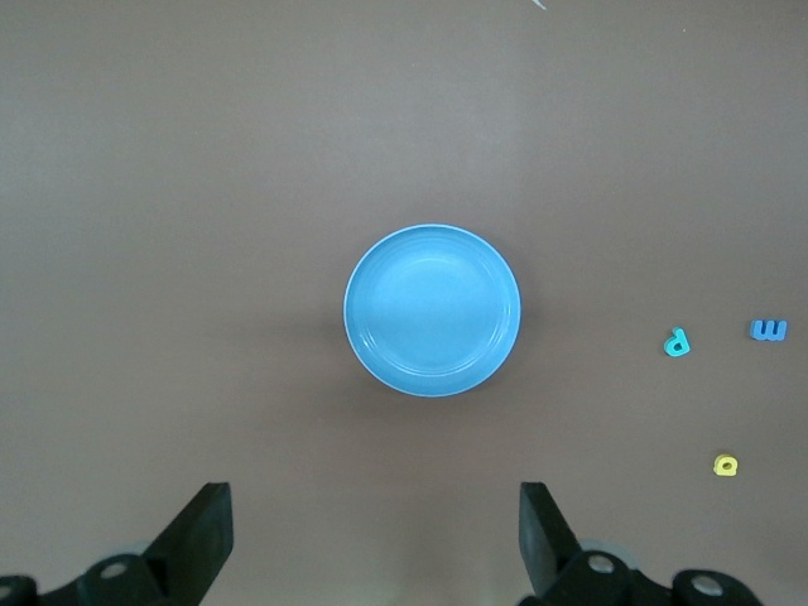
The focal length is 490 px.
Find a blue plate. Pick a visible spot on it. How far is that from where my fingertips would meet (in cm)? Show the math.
Where the fingertips would meet: at (377, 493), depth ≈ 16.4 cm
Blue plate: at (433, 308), depth ≈ 56.0 cm
Ahead = object depth − fingertip depth = 56.0 − 16.4 = 39.6 cm
Right of the fingertips ≈ 4.0 cm
Down from the fingertips ≈ -6.2 cm
Distance = √(ahead² + right² + down²) = √(39.6² + 4.0² + (-6.2)²) = 40.3 cm
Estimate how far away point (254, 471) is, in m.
0.611
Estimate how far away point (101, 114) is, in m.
0.533
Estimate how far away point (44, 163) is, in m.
0.544
